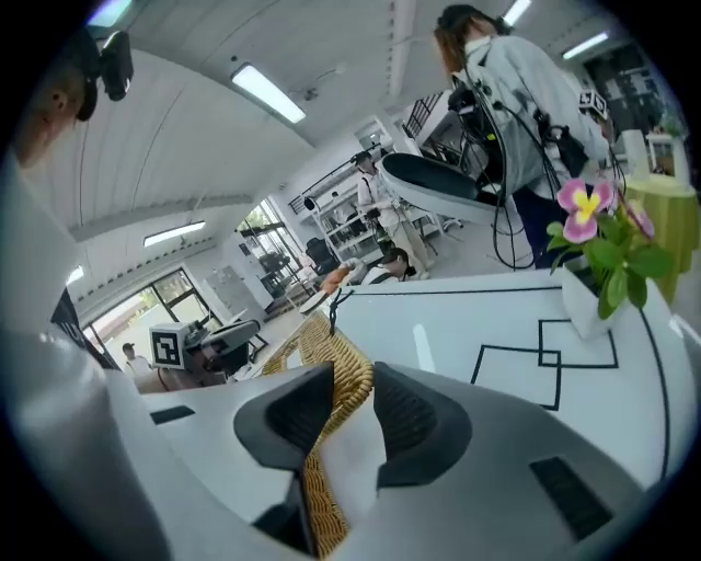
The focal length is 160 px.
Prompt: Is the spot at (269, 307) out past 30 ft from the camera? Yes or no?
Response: no

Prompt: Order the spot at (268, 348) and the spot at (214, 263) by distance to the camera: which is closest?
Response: the spot at (268, 348)

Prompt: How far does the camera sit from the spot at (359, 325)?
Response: ~1.3 ft

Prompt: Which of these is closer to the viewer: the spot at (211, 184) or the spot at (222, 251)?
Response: the spot at (211, 184)

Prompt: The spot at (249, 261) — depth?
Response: ~16.1 ft

